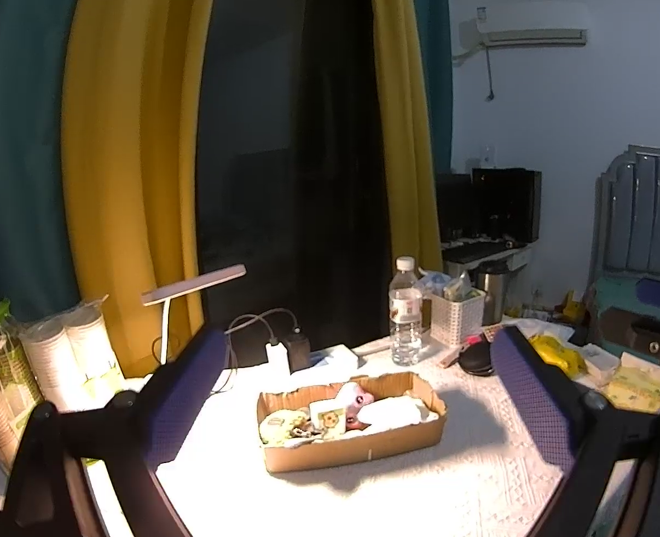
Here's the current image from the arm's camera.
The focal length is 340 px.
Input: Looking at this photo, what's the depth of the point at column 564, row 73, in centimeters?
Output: About 156.3 centimeters from the camera.
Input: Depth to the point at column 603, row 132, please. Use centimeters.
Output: Somewhere near 151.0 centimeters.
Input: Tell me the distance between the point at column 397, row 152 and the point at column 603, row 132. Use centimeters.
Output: I get 164.1 centimeters.
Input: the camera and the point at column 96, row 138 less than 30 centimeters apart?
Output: No.
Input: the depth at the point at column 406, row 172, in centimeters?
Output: I'd estimate 118.3 centimeters.
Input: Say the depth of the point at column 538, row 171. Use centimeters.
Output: Approximately 188.3 centimeters.
